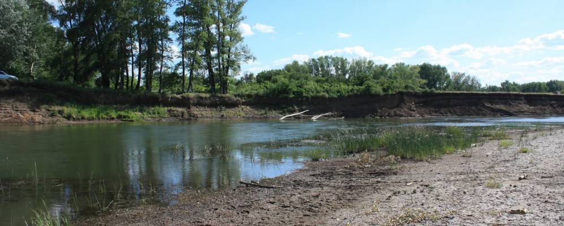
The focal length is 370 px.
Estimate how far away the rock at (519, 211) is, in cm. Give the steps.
Opposite edges: (508, 212), (527, 211)
True size ≈ 31.5 cm
Size in pixels = √((527 - 508)² + (212 - 211)²) = 19 px
Distance from the camera = focal length · true size / size in pixels = 370 · 31.5 / 19 = 613.4 cm
